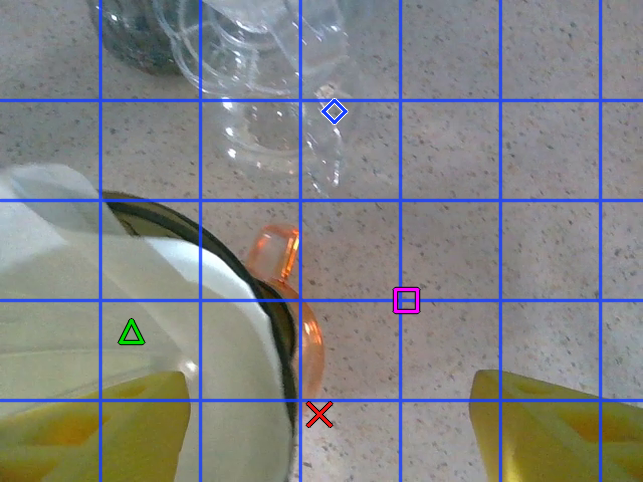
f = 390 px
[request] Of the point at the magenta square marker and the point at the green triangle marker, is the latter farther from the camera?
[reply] no
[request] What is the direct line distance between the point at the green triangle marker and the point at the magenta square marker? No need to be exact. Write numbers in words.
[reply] seventeen centimetres
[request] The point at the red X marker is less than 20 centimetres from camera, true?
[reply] no
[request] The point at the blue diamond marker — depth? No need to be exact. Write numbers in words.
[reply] twenty-seven centimetres
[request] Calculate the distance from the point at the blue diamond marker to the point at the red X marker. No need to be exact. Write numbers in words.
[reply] twenty centimetres
